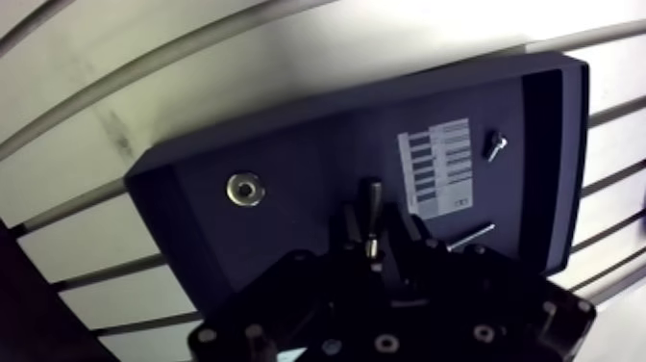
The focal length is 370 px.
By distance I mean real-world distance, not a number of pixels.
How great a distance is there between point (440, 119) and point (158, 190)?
0.132 metres

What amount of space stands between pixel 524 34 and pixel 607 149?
104mm

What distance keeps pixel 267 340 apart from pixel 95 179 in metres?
0.135

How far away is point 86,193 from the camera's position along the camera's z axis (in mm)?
177

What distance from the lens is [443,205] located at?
0.181m

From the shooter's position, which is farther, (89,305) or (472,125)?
(89,305)

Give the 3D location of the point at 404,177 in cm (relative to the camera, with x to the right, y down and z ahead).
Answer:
(4.6, -0.3, 17.3)

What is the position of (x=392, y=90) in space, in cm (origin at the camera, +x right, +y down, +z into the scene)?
(3.3, -3.7, 13.9)

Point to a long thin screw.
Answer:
(470, 236)

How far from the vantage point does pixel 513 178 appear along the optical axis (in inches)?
6.91

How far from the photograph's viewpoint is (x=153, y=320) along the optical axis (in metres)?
0.235

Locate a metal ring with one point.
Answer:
[246,190]

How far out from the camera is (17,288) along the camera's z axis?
0.667 feet

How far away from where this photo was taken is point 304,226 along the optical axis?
18.4 centimetres

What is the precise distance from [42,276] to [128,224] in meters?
0.105

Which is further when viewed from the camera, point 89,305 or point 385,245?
point 89,305

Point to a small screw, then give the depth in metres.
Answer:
(494,144), 0.161 metres

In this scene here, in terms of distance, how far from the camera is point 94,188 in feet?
0.577

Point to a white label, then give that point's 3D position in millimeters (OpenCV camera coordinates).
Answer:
[438,166], at (63, -9, 171)

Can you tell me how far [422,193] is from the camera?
178mm

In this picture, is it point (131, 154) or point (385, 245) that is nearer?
point (131, 154)

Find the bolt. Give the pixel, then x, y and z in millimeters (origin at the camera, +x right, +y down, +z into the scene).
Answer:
(372, 197), at (29, 6, 168)
